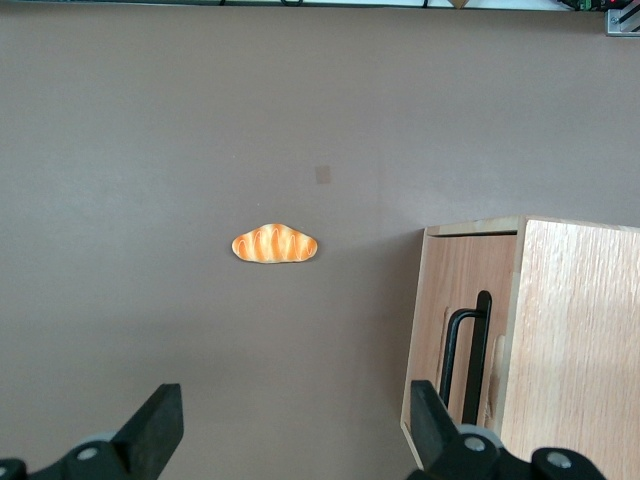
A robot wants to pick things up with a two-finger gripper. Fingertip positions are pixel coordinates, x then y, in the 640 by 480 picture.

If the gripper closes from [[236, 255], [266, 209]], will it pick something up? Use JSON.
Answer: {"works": false, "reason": "slips"}

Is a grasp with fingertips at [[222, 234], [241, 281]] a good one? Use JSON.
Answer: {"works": false, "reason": "slips"}

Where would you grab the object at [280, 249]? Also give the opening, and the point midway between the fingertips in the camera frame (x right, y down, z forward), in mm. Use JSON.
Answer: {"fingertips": [[274, 218], [277, 267]], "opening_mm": 80, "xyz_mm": [-77, -5, 640]}

